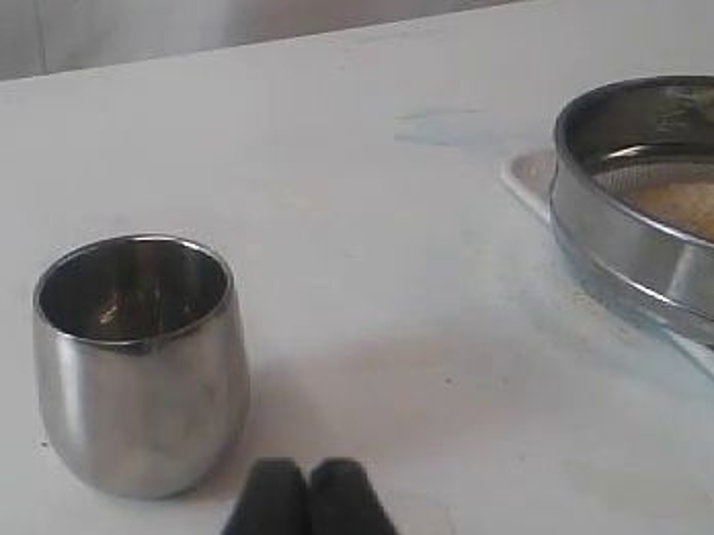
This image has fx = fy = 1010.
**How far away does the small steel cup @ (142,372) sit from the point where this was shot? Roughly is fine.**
12 inches

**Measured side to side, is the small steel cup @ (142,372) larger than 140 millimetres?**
no

